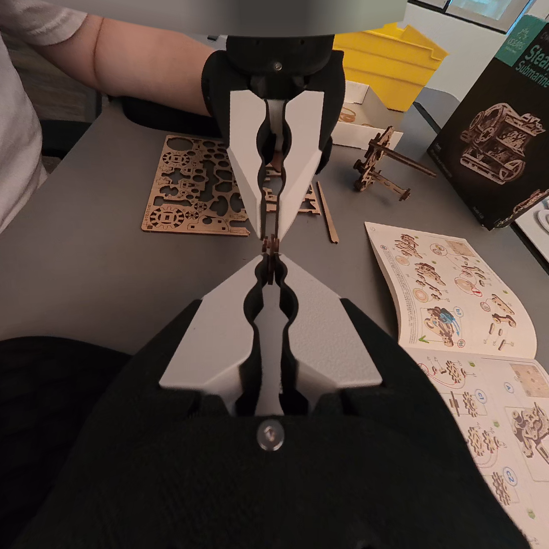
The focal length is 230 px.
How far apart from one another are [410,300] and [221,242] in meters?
0.183

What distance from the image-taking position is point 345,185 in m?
0.315

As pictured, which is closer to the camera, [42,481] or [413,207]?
[42,481]

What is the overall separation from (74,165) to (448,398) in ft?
1.339

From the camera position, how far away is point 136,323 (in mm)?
168

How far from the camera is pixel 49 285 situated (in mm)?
170

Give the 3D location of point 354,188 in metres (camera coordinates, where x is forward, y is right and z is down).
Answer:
(0.315, 0.109, -0.118)

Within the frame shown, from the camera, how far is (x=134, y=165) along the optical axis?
0.258m

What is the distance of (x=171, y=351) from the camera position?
0.073 metres

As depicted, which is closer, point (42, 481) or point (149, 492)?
point (149, 492)

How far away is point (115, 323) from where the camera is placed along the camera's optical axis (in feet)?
0.541

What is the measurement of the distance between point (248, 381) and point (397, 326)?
183 millimetres

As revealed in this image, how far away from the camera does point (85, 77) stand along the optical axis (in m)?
0.289

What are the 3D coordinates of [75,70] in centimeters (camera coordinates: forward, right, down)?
(28.0, -24.2, -24.9)

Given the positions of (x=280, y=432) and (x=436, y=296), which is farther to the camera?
(x=436, y=296)

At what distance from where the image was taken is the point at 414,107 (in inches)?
21.20

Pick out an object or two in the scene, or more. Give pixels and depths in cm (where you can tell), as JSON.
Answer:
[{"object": "dark product box", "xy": [499, 119], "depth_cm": 30.3}, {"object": "punched wooden parts sheet", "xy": [193, 190], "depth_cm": 25.2}, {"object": "white tray", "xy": [365, 130], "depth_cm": 35.3}, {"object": "loose wooden stick", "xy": [326, 214], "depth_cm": 27.0}, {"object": "partly built wooden model", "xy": [371, 166]}]

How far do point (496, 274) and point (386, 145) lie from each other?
0.662ft
